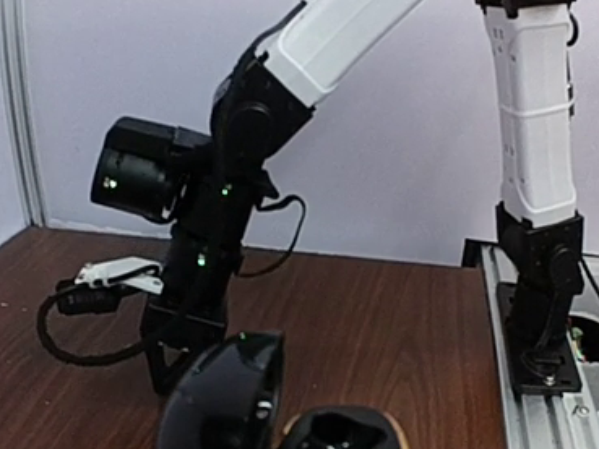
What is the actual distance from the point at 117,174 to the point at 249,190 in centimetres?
9.9

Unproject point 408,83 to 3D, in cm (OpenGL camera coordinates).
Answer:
(13.8, 18.2, -67.6)

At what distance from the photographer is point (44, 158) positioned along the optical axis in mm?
846

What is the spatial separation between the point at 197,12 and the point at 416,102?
0.319 meters

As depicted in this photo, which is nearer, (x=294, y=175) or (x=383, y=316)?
(x=383, y=316)

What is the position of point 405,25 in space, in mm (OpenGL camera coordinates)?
(130, 252, -648)

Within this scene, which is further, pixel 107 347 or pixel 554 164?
pixel 107 347

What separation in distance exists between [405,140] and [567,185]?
0.296 m

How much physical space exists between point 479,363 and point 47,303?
40.6 cm

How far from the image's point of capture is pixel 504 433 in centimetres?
41.4

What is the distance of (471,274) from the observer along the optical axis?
67.2 centimetres

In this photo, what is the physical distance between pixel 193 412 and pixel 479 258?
70.9 centimetres

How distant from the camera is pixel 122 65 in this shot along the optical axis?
0.753m

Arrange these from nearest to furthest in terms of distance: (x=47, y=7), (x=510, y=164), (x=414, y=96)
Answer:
(x=510, y=164) → (x=414, y=96) → (x=47, y=7)

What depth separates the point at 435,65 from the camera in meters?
0.659

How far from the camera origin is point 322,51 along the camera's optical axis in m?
0.367

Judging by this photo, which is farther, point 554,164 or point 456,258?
point 456,258

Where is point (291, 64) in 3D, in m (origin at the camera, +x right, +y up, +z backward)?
(-0.006, 0.111, -0.366)

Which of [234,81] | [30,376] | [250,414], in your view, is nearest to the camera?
[250,414]

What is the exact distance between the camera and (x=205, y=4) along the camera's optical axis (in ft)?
2.276

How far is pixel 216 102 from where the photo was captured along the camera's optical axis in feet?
1.268

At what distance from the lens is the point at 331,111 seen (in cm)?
71.3

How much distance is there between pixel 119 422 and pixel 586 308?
0.514 meters
